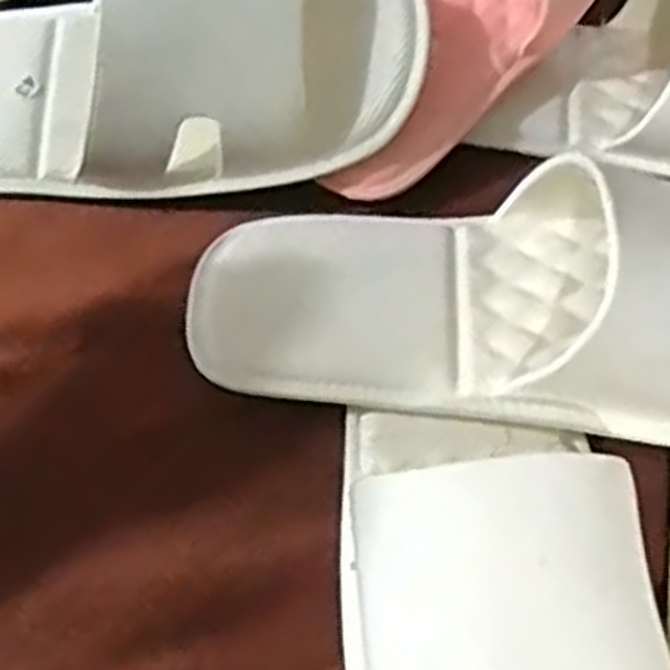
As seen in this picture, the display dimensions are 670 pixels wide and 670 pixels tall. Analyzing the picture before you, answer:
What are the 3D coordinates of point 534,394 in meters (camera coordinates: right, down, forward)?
(0.069, 0.021, 0.333)

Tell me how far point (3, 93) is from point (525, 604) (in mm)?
323

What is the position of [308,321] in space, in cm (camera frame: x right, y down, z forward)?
(-1.0, -0.5, 35.6)

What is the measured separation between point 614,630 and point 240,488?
0.450 feet

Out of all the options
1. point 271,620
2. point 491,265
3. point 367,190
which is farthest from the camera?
point 367,190

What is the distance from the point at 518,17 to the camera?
17.60 inches

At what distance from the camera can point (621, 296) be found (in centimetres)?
34.2

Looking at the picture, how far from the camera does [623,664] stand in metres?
0.269

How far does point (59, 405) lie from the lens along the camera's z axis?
0.364 meters

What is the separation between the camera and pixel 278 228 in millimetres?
386

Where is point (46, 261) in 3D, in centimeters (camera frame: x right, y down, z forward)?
(-12.5, -3.2, 41.1)

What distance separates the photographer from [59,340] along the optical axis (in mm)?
383

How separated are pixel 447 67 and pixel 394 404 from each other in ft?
0.552

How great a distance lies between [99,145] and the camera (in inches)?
15.73

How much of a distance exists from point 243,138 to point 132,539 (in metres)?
0.172

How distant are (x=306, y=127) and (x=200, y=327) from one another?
0.341 feet

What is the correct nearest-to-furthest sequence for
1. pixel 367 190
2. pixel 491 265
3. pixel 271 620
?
pixel 271 620 → pixel 491 265 → pixel 367 190

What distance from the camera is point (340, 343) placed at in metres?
0.351

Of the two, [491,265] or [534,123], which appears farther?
[534,123]

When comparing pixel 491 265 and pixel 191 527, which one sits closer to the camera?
pixel 191 527

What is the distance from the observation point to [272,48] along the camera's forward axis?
0.396 meters

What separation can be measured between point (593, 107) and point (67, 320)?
254mm

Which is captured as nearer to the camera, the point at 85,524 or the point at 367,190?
the point at 85,524
